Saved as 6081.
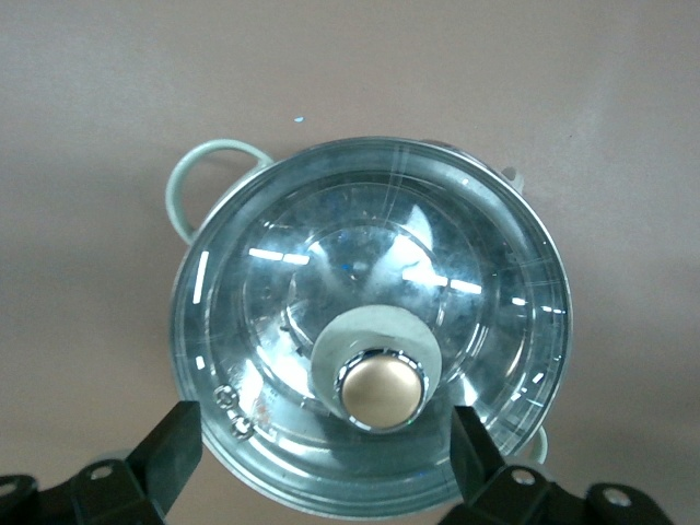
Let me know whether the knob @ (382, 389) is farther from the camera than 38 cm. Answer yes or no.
No

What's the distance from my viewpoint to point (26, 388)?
39.1 cm

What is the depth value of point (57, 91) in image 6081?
34.5 cm

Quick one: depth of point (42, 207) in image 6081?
36.1 cm

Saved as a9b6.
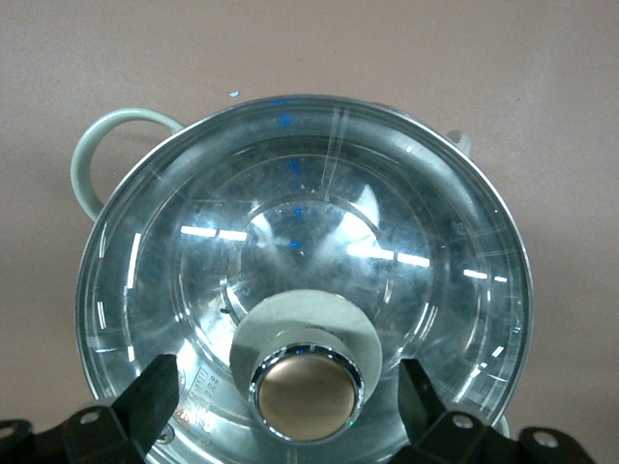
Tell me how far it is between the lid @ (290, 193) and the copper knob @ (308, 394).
15.4 cm

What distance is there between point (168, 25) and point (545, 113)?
31.8 cm

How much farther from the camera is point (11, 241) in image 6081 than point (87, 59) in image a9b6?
6.6 cm

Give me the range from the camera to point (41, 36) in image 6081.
33.6 cm

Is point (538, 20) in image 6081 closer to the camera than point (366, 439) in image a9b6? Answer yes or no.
No

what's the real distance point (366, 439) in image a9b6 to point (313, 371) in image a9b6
11.9 cm

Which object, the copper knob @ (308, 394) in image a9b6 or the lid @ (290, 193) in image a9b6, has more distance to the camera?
The lid

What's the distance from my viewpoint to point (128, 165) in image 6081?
35.8 cm

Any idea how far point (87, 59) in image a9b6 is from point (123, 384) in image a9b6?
25.5 cm

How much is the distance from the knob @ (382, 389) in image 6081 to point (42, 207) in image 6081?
34.4 cm

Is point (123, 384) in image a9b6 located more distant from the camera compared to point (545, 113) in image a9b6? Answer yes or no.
No

